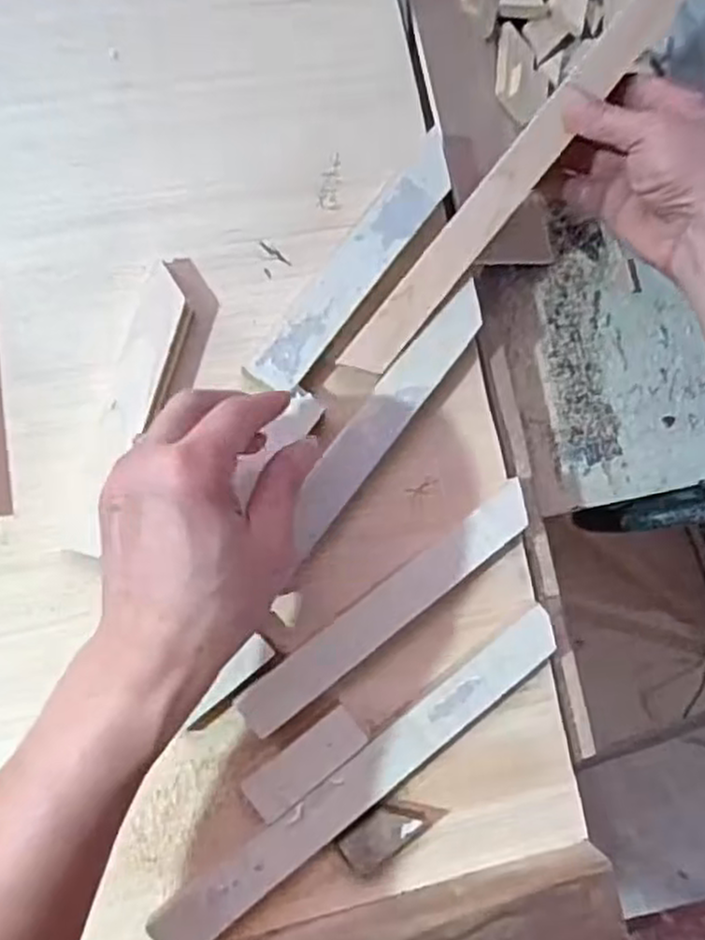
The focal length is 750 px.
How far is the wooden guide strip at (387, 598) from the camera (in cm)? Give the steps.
Edges: (245, 722), (523, 502)
Physical size ~ 21.6 cm
Size in pixels = sqrt((523 - 245)**2 + (722 - 502)**2) = 355 px
Depth = focal length * physical size / size in pixels = 750 * 21.6 / 355 = 45.6 cm
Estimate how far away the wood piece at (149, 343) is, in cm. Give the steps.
Edges: (176, 275), (123, 439)
Physical size ~ 10.2 cm
Size in pixels = sqrt((176 - 123)**2 + (439 - 275)**2) = 172 px
Depth = focal length * physical size / size in pixels = 750 * 10.2 / 172 = 44.5 cm
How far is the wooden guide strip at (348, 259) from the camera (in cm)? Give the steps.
Edges: (443, 152), (262, 386)
Physical size ~ 18.5 cm
Size in pixels = sqrt((443 - 262)**2 + (386 - 152)**2) = 296 px
Depth = focal length * physical size / size in pixels = 750 * 18.5 / 296 = 46.9 cm
